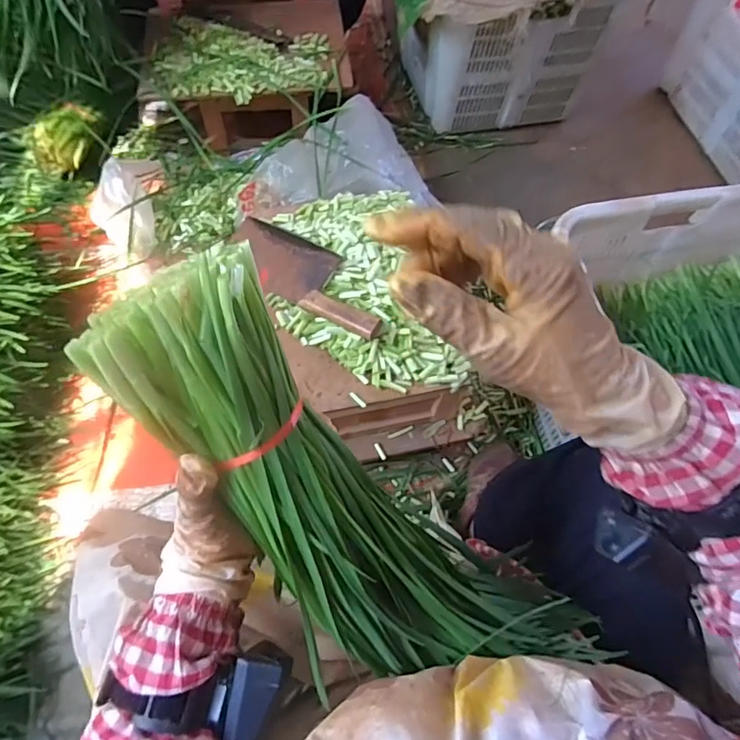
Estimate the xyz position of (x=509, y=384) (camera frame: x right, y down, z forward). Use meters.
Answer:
(0.063, 0.007, 0.230)

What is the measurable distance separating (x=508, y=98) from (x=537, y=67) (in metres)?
0.091

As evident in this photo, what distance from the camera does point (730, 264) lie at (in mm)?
854

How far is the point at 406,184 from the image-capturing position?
94.6 cm

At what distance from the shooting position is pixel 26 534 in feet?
2.587

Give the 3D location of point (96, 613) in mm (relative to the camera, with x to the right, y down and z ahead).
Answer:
(-220, 196, 406)

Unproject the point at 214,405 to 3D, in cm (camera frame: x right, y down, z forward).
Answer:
(-8.0, 1.8, 26.1)

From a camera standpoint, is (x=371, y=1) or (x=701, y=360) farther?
(x=371, y=1)

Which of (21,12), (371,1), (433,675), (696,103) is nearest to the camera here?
(433,675)

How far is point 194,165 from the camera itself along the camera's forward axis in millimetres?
1062

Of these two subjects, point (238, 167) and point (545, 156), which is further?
point (545, 156)

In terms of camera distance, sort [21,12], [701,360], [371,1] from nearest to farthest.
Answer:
1. [701,360]
2. [21,12]
3. [371,1]

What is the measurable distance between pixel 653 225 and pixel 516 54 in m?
0.571

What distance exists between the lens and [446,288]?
0.715 feet

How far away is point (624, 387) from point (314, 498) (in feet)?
0.568

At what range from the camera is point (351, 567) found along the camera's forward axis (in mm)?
303

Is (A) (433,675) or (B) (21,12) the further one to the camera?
(B) (21,12)

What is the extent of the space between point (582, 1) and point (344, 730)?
1.249m

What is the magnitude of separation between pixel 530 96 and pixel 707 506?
1.232 metres

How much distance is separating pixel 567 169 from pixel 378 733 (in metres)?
1.373

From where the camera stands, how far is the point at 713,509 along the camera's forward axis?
272 mm

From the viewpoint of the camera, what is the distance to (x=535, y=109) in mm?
1278

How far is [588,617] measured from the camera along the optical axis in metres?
0.475
